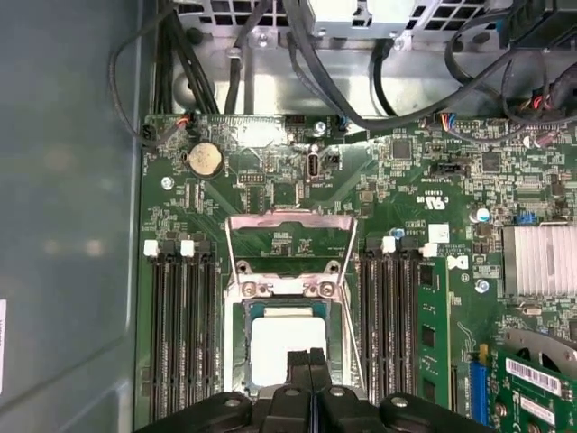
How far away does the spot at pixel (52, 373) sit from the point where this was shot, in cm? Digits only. 13.7
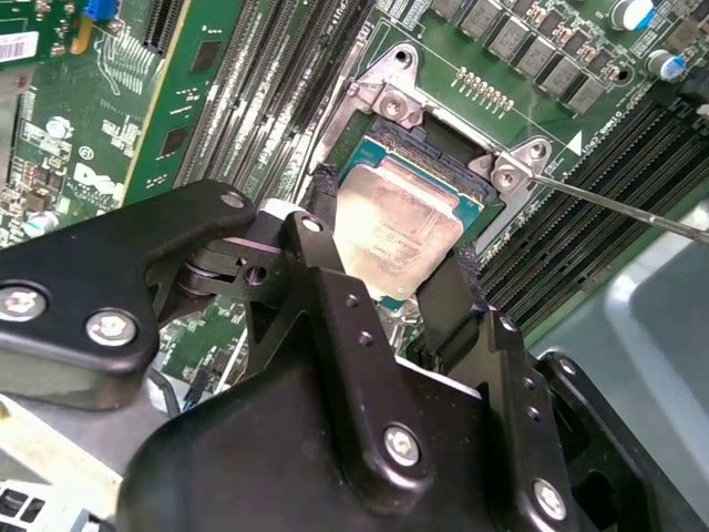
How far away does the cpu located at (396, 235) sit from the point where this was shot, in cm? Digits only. 14.5
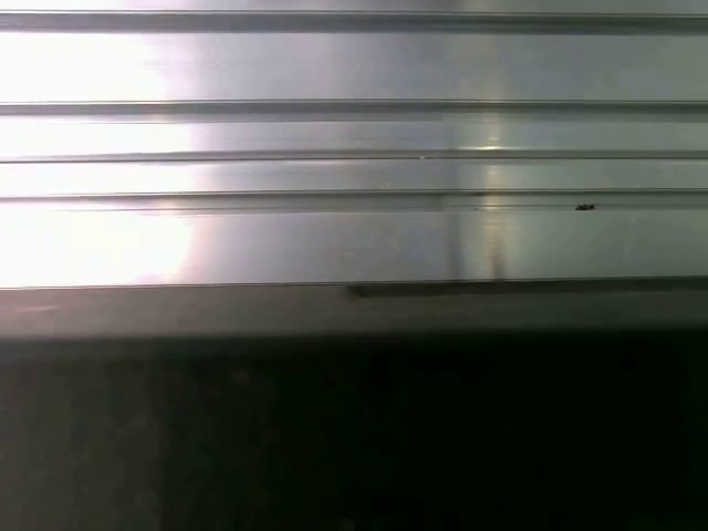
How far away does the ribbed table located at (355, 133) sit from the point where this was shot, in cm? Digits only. 19.6
